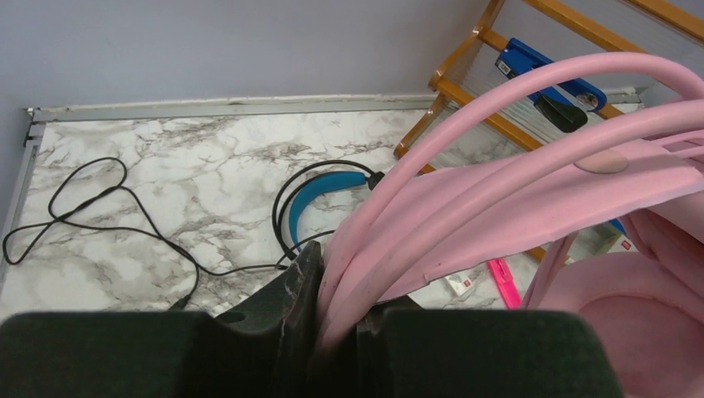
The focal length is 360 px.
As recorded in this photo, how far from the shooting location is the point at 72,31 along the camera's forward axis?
0.487m

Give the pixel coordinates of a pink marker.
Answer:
(504,282)

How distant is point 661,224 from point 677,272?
0.061ft

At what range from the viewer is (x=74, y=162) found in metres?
0.572

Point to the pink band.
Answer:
[531,195]

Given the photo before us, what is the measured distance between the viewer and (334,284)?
0.095 m

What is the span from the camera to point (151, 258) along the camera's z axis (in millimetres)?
525

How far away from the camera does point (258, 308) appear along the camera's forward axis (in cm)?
8.0

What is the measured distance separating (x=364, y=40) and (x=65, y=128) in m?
0.517

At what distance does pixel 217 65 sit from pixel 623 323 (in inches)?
23.69

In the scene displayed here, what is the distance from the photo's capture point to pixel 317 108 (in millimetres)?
650

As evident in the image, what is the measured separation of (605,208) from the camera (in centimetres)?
8.3

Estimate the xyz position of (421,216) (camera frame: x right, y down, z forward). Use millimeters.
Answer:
(18, 4, 97)

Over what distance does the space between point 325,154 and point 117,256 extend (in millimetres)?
350

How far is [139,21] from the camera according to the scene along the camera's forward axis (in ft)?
1.586

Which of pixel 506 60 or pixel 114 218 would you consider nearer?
pixel 506 60

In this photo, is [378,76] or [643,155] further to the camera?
[378,76]

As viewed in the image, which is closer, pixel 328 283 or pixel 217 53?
pixel 328 283

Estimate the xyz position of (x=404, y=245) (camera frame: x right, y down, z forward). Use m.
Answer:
(0.011, 0.009, 0.081)
